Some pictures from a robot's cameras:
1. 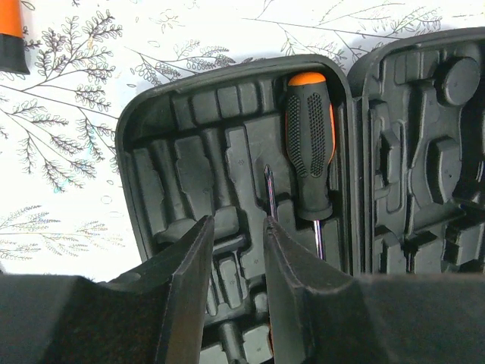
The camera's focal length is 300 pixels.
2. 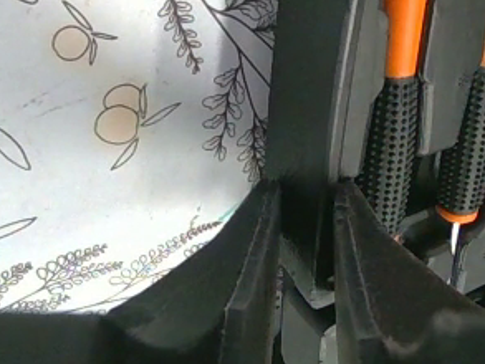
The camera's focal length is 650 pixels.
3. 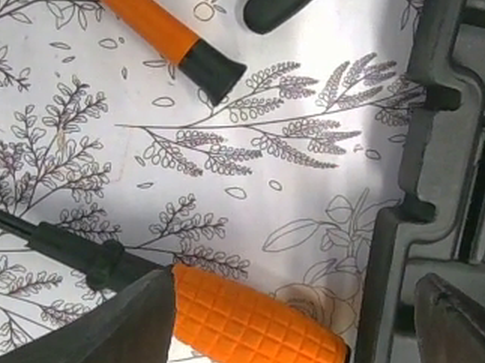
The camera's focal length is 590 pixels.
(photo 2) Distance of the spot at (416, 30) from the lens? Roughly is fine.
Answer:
The spot at (416, 30) sits about 0.13 m away.
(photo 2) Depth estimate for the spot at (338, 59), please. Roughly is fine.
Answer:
Maybe 0.12 m.
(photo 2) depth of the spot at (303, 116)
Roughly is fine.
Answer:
It's roughly 0.13 m from the lens.
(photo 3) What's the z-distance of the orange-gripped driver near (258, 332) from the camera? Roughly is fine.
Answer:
The depth is 0.18 m.
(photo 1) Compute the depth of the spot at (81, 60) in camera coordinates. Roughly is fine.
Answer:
That's 0.16 m.
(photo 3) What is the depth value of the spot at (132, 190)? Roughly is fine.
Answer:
Maybe 0.19 m.
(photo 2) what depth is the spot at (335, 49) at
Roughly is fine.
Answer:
0.12 m.
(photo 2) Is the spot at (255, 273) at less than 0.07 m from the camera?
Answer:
Nope.
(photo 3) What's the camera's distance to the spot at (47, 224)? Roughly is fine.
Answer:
0.18 m or so.
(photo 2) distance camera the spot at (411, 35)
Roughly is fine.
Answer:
Close to 0.13 m.
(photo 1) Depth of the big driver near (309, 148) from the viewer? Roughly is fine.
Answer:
Approximately 0.18 m.
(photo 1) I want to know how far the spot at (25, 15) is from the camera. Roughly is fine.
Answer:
Looks like 0.15 m.
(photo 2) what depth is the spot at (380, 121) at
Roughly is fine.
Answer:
Looks like 0.14 m.
